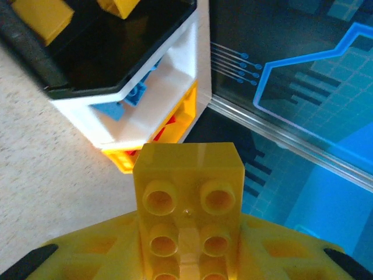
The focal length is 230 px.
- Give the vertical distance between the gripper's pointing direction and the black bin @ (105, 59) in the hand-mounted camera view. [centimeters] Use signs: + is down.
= -4.3
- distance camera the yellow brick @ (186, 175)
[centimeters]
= 6.8
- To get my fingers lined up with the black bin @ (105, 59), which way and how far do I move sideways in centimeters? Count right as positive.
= -8.2
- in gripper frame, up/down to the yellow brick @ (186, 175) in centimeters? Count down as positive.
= -3.3
